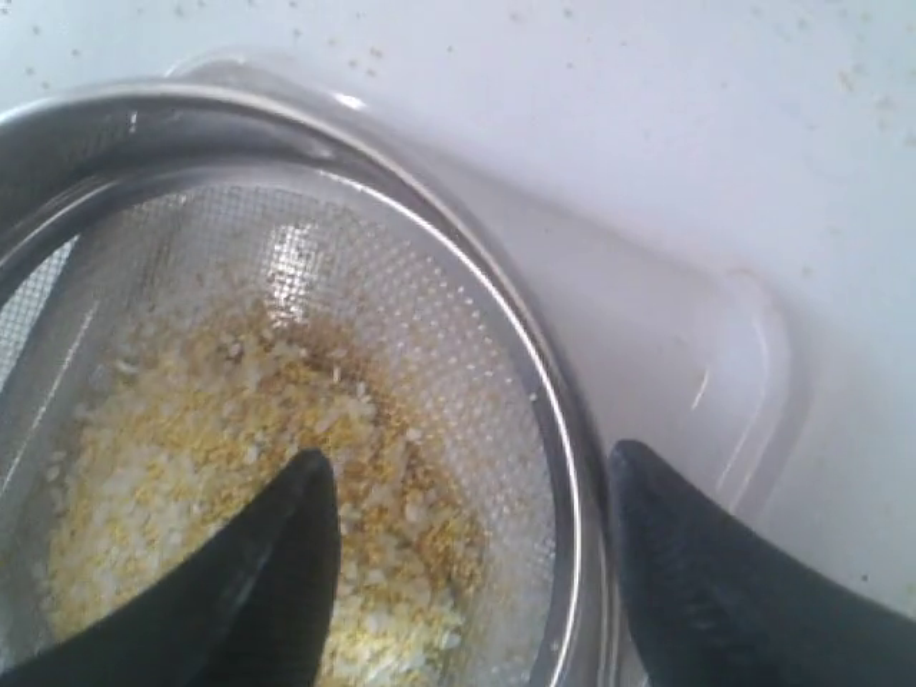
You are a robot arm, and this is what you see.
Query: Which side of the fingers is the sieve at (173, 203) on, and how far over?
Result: 80 mm left
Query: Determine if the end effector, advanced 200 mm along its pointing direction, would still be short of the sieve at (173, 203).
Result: nope
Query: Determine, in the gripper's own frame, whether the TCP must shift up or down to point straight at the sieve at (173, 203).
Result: up
